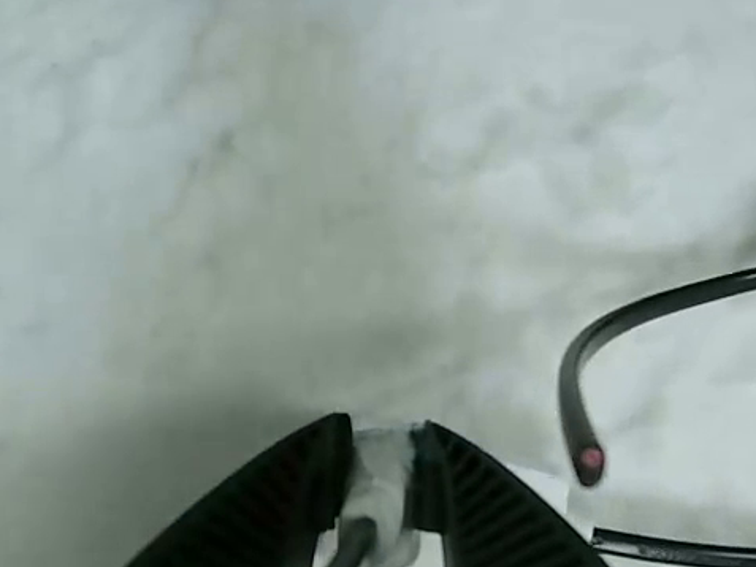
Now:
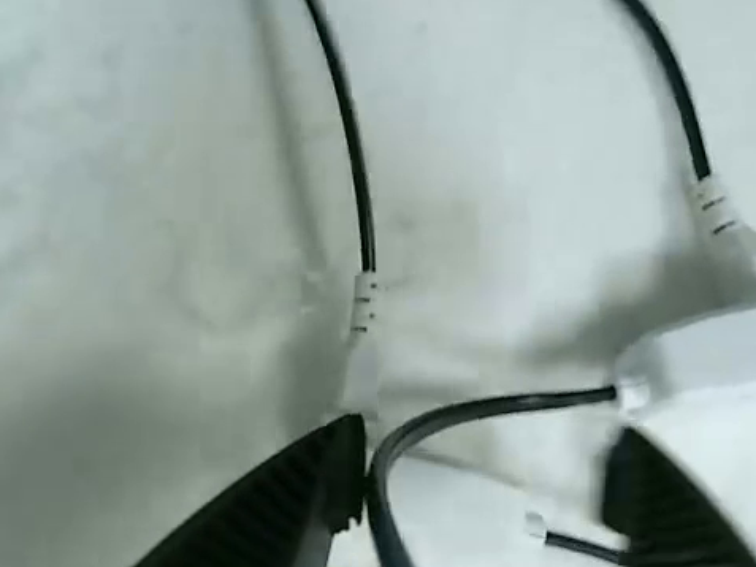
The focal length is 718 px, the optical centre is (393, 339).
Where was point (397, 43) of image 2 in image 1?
out of view
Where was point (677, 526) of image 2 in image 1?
on the gripper
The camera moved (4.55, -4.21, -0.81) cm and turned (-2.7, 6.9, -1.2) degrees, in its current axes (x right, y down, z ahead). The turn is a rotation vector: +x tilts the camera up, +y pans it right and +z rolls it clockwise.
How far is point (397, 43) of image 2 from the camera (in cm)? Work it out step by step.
Match in image 1: out of view, so can't triangulate
Estimated depth ≈ 20.5 cm
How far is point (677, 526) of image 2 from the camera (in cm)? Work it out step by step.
Match in image 1: it moves with the camera, so can't triangulate
Estimated depth ≈ 10.2 cm
